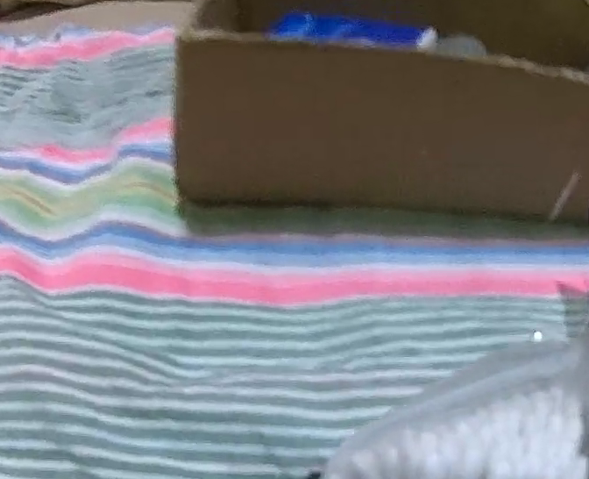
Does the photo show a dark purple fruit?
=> no
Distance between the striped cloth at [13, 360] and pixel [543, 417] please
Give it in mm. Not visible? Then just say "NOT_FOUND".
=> ~146 millimeters
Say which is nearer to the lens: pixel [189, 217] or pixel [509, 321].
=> pixel [509, 321]
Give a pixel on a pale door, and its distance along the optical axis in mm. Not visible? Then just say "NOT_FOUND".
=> NOT_FOUND
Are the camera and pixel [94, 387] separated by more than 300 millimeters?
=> no
